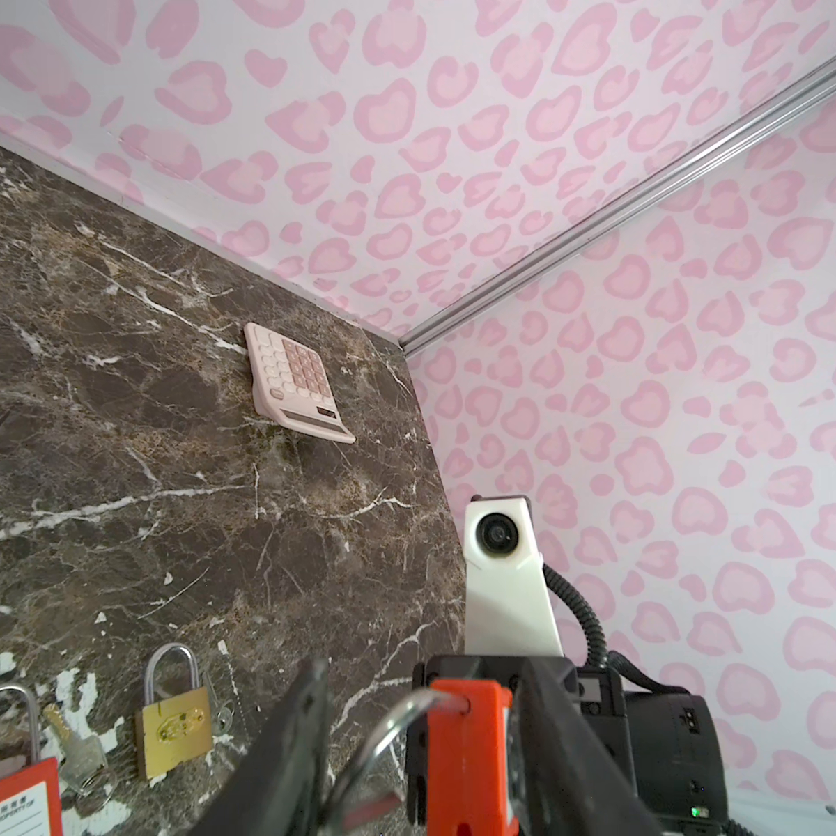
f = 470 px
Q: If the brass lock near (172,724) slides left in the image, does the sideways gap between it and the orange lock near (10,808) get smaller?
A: yes
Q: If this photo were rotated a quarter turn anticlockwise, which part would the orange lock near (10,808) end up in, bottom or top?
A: bottom
